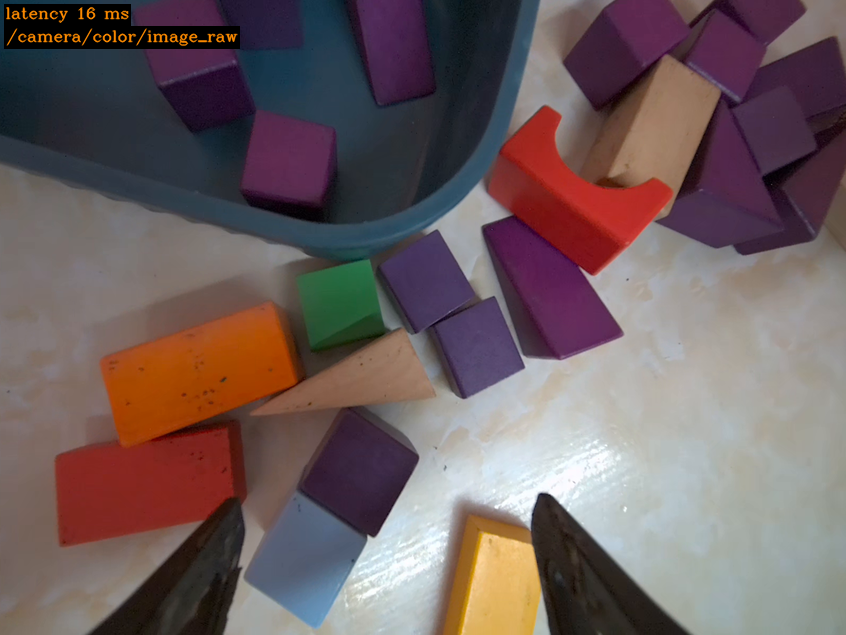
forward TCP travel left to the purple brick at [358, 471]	2.2 cm
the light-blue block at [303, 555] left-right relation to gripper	Left
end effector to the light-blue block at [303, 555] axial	0.7 cm
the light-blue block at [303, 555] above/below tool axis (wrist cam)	3.1 cm down
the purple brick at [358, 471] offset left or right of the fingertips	0.9 cm left
